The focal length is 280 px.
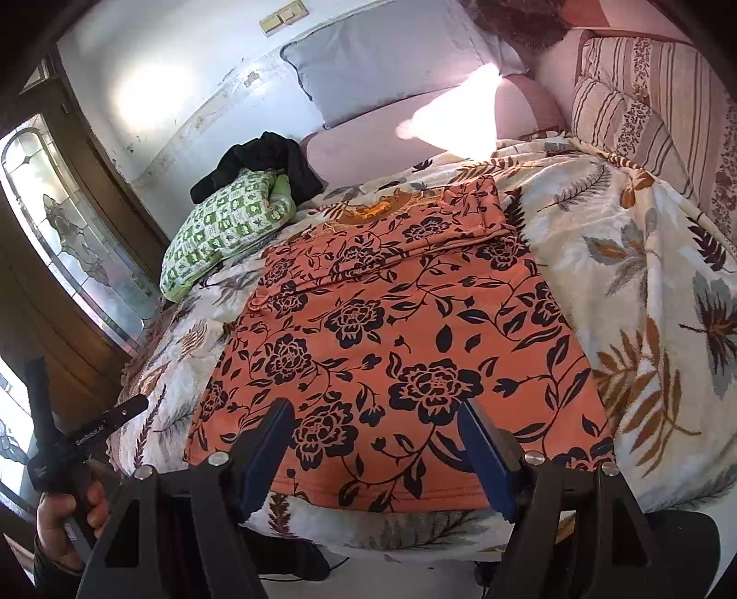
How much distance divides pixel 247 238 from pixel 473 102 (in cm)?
68.8

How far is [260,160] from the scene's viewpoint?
693 mm

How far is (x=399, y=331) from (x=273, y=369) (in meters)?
0.174

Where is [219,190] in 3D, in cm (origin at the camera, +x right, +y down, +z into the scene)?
(-46.3, -40.2, 68.7)

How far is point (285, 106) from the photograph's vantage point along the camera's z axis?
0.751m

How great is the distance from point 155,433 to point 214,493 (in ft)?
1.654

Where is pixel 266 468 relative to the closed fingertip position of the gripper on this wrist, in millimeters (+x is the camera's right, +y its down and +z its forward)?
(-36, 11, -49)

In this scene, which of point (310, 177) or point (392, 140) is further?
point (310, 177)

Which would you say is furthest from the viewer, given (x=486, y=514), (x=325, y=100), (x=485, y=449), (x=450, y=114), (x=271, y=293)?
(x=325, y=100)

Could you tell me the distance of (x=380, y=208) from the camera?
0.534 meters

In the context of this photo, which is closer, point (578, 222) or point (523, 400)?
point (523, 400)

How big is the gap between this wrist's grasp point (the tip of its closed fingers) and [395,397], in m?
0.116

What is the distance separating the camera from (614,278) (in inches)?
8.84

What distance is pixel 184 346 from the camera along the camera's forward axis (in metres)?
0.551

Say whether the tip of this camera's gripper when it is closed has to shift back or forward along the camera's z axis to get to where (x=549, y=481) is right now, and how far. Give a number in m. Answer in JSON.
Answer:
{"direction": "back", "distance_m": 0.070}

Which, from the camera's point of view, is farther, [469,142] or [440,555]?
[469,142]

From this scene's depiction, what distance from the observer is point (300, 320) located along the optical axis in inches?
14.90

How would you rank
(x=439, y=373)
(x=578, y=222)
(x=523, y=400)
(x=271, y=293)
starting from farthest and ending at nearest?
(x=271, y=293), (x=578, y=222), (x=439, y=373), (x=523, y=400)

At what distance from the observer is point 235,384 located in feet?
1.199

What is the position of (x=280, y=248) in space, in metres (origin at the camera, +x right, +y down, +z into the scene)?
(-0.205, -0.168, 0.587)

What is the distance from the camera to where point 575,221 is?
0.306 m

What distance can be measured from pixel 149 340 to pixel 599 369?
3.404ft

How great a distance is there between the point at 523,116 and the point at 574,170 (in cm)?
24.2

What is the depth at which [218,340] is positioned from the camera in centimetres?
48.5

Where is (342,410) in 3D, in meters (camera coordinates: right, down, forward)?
(-0.029, 0.079, 0.252)

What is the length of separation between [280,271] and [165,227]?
1152 mm

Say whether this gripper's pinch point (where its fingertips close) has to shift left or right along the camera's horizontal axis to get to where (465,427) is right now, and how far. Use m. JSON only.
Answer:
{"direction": "right", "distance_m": 0.036}
